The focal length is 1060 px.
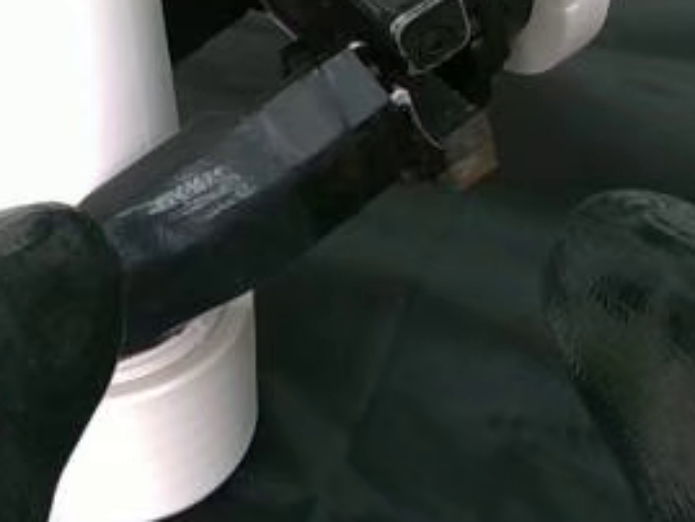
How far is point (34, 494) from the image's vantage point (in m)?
0.074

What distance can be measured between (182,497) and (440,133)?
3.34 inches

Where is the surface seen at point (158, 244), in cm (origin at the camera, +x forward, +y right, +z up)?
(13.6, -2.4, 0.2)

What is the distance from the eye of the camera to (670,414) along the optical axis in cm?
8.1

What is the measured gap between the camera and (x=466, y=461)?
0.206m

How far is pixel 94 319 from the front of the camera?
0.303 ft

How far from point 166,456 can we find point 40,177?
5.6cm

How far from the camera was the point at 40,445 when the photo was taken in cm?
7.6

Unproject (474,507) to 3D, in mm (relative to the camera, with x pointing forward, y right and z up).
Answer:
(198, 22, -44)

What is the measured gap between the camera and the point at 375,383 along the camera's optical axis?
0.222m

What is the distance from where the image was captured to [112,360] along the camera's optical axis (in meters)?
0.098

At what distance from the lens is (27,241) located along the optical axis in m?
0.085

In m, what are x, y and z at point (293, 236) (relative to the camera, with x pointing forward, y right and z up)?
(0.145, -0.008, 0.003)

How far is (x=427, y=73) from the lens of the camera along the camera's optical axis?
15.4cm
